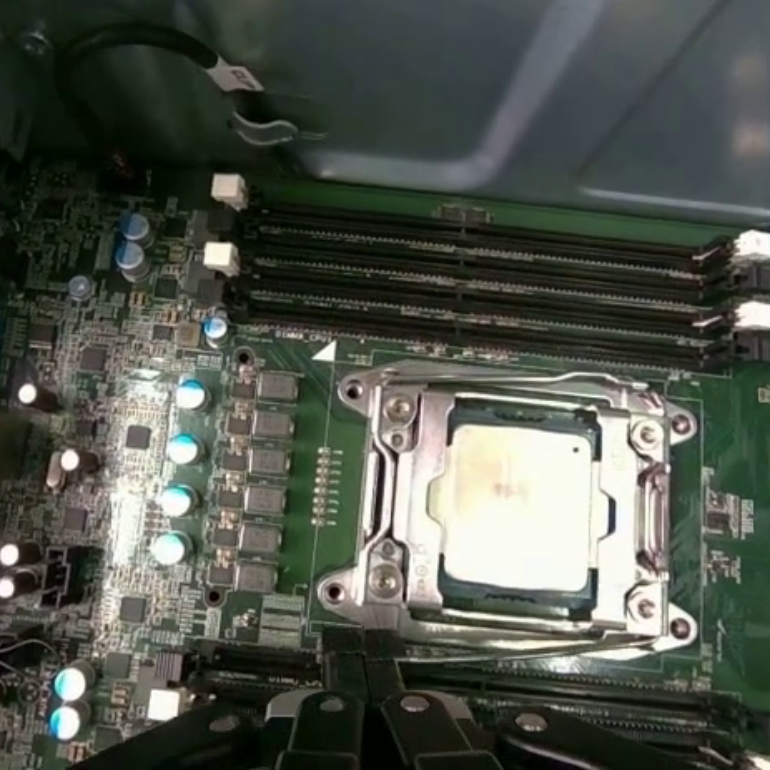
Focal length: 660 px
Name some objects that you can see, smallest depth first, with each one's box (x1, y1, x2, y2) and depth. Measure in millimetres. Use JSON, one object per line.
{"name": "black cable", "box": [55, 23, 220, 170], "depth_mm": 142}
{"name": "blue cylindrical capacitor", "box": [48, 700, 90, 742], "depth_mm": 164}
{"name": "black RAM slot", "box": [402, 664, 752, 728], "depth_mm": 173}
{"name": "blue cylindrical capacitor", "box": [165, 432, 205, 466], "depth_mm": 176}
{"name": "blue cylindrical capacitor", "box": [175, 379, 210, 412], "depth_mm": 179}
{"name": "blue cylindrical capacitor", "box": [201, 314, 231, 349], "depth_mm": 182}
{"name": "blue cylindrical capacitor", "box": [115, 239, 151, 283], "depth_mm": 186}
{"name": "blue cylindrical capacitor", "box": [120, 210, 155, 248], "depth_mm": 188}
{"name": "black RAM slot", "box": [231, 301, 708, 371], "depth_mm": 190}
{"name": "black RAM slot", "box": [241, 268, 700, 339], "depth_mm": 191}
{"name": "black RAM slot", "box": [244, 241, 702, 306], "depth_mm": 192}
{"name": "black RAM slot", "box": [249, 206, 705, 273], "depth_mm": 193}

